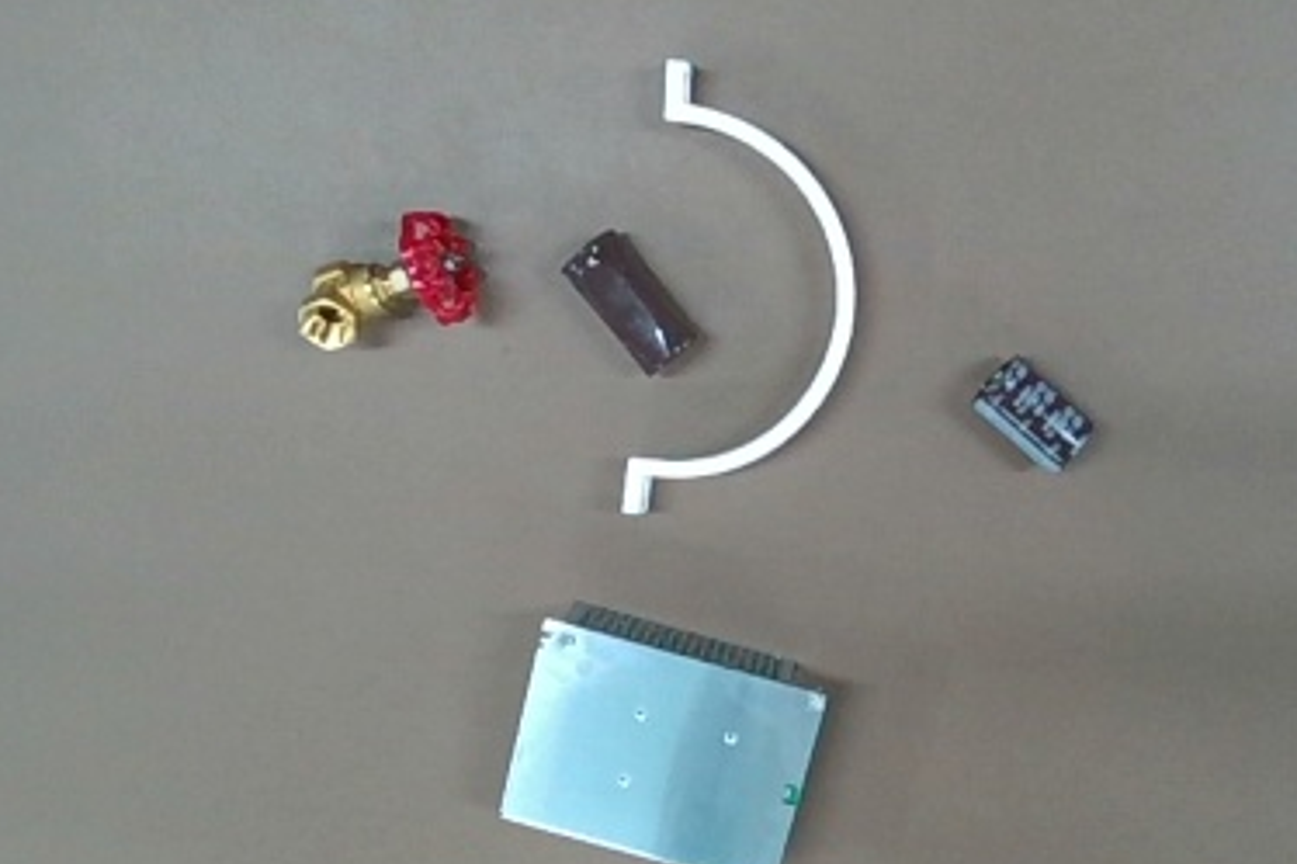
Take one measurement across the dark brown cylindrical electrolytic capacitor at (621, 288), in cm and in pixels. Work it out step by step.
Real size: about 6.4 cm
Opposite edges: (586, 244), (677, 358)
Size in the image = sqrt((677 - 586)^2 + (358 - 244)^2) = 146 px
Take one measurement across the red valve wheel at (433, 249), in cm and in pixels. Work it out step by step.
Real size: about 5.0 cm
Opposite edges: (415, 213), (468, 318)
Size in the image = sqrt((468 - 415)^2 + (318 - 213)^2) = 118 px
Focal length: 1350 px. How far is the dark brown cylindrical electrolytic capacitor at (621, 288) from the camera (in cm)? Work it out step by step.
Depth = focal length * real size / size in the image = 1350 * 6.4 / 146 = 59.2 cm
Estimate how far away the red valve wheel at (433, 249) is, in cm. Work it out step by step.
Depth = focal length * real size / size in the image = 1350 * 5.0 / 118 = 57.2 cm
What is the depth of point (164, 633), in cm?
65.2
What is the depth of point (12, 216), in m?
0.623
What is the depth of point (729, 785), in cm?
60.4
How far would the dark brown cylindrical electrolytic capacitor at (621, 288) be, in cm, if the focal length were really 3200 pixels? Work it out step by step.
Depth = focal length * real size / size in the image = 3200 * 6.4 / 146 = 140.3 cm
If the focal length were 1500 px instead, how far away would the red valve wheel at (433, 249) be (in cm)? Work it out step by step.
Depth = focal length * real size / size in the image = 1500 * 5.0 / 118 = 63.6 cm
